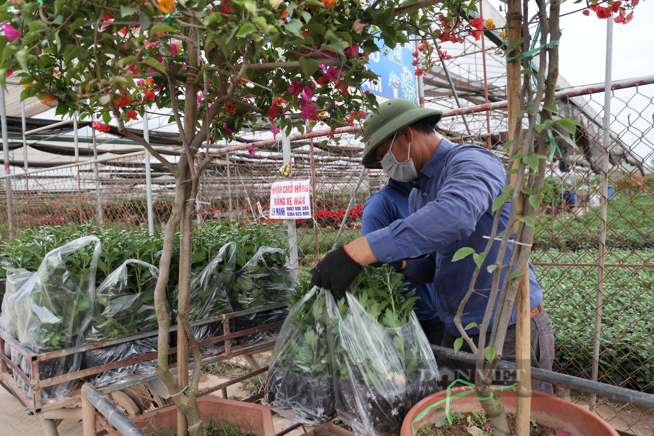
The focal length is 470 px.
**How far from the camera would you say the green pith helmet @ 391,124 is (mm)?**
1691

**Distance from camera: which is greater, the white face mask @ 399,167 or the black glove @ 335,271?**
white face mask

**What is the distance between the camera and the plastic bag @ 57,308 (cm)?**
147.1

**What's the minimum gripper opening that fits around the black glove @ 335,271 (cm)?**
12.1

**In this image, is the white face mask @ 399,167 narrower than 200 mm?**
Yes.

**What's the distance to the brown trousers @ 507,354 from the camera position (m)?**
1.590

